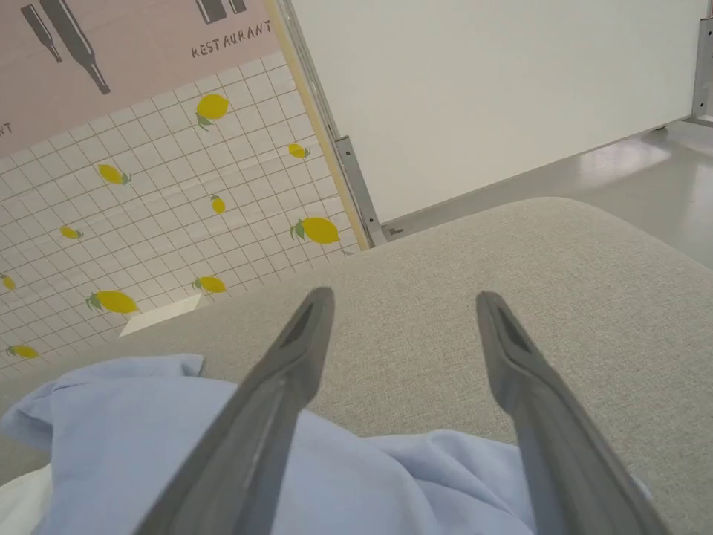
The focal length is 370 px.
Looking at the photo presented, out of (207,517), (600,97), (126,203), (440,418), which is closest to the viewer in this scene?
(207,517)

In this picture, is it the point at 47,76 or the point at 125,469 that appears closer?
the point at 125,469

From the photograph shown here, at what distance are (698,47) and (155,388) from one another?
1.545 meters

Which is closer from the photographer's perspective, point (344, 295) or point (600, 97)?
point (344, 295)

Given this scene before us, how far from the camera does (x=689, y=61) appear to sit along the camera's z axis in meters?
0.983

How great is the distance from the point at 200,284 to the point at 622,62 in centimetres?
135.8

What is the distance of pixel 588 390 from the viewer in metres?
0.236

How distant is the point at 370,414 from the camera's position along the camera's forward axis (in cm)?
27.1

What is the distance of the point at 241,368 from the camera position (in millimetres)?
360

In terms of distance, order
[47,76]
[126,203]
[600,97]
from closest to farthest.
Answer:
[47,76]
[126,203]
[600,97]

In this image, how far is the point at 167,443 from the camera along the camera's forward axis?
0.854 feet

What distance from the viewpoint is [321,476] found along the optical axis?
8.38 inches

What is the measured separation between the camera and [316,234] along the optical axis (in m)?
0.985

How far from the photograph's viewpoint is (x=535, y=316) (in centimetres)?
29.8

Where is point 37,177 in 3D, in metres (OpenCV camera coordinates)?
(-0.709, -0.200, 0.862)

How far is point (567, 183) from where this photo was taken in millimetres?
1143

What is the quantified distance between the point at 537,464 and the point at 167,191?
0.986 m

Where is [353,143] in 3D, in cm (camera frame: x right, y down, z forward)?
(-0.3, -35.2, 104.2)

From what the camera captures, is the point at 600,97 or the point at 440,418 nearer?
the point at 440,418

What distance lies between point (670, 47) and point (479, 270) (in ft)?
3.896

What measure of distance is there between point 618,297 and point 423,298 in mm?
170

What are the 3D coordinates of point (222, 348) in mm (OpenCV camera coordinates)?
(-140, 86, 402)

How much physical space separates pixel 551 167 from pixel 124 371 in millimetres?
1344
